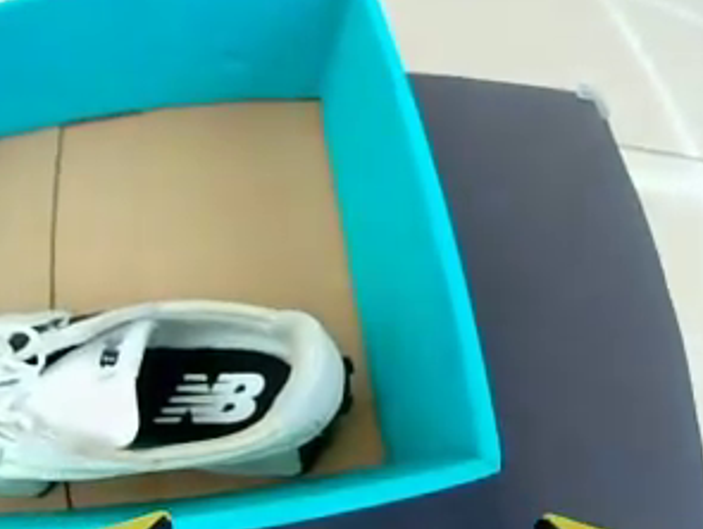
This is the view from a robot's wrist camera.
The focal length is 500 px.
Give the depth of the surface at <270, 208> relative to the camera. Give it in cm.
35.4 centimetres
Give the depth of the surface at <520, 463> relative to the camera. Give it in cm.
32.6 centimetres
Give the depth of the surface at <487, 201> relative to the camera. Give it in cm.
40.8 centimetres
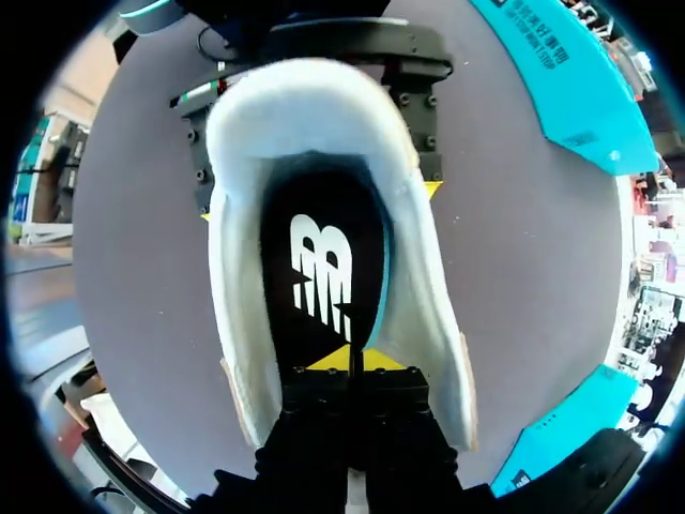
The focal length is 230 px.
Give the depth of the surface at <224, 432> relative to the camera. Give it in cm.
15.5 centimetres
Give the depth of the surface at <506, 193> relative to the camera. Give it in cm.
16.3 centimetres
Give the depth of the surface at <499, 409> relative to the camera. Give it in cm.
18.9 centimetres
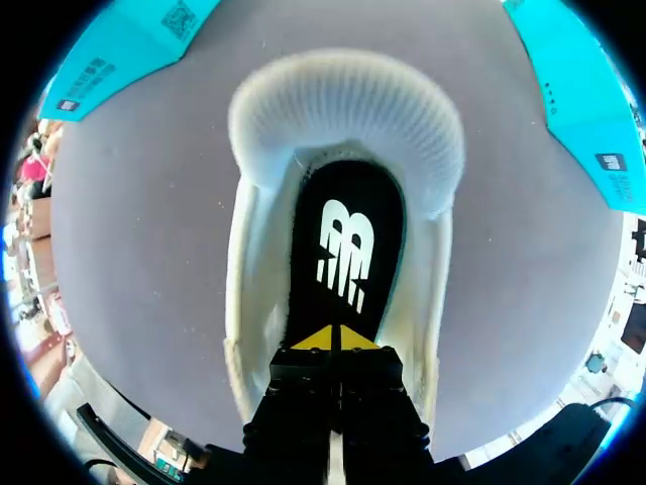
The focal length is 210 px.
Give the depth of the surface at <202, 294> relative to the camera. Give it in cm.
15.6 centimetres
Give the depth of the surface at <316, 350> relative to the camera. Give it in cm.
7.5 centimetres
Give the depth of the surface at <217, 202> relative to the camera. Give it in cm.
14.0 centimetres
